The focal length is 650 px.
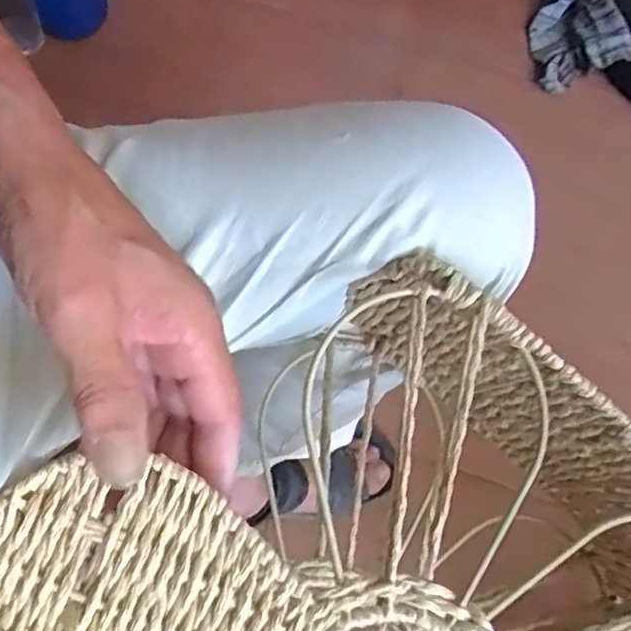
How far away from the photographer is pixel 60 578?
243mm

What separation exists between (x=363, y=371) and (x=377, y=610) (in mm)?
172

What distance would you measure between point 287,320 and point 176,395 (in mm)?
81

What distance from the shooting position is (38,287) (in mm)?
229

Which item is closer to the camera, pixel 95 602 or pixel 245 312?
pixel 95 602

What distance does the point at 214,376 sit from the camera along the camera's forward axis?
26.9 centimetres

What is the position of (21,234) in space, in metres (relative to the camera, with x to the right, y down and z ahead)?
(-0.109, -0.030, 0.230)

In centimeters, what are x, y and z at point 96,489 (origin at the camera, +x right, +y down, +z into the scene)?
(-8.8, 6.9, 25.5)

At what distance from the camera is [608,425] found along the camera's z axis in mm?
326

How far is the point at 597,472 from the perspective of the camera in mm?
369

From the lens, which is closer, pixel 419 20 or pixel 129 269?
pixel 129 269

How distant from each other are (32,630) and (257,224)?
0.199 m

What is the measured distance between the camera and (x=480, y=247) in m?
0.323

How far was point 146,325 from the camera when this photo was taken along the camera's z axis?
0.258 metres

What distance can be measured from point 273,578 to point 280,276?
140 mm

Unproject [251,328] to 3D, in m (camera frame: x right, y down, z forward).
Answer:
(-0.035, 0.007, 0.344)

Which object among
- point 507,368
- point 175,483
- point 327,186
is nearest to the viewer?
point 175,483

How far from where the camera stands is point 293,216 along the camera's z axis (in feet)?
1.046

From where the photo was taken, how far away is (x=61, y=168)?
0.794 ft

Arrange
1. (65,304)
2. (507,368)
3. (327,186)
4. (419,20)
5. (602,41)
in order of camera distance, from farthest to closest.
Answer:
(419,20)
(602,41)
(507,368)
(327,186)
(65,304)

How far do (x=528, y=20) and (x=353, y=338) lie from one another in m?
0.832

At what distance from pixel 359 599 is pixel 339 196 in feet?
0.586

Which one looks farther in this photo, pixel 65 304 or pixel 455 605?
pixel 455 605
